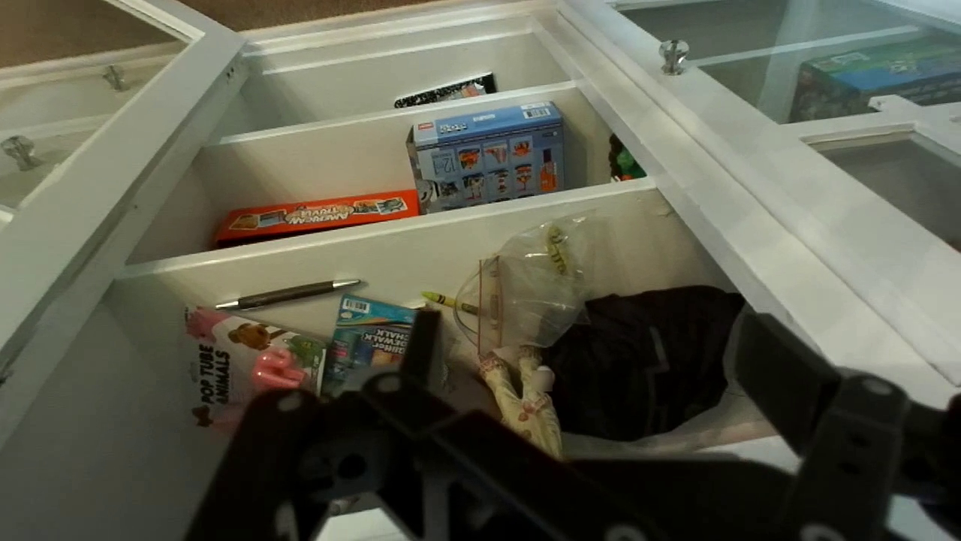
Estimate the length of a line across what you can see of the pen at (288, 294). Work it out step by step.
Actual size ≈ 14.1 cm
Opposite edges: (215, 309), (360, 280)
Apparent size = sqrt((360 - 215)^2 + (309 - 280)^2) = 148 px
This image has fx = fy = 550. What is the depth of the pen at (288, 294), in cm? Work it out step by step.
Distance = focal length * actual size / apparent size = 550 * 14.1 / 148 = 52.4 cm
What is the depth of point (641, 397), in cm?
54.4
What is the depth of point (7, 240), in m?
0.401
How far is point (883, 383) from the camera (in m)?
0.115
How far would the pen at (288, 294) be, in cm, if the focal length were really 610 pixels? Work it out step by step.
Distance = focal length * actual size / apparent size = 610 * 14.1 / 148 = 58.1 cm
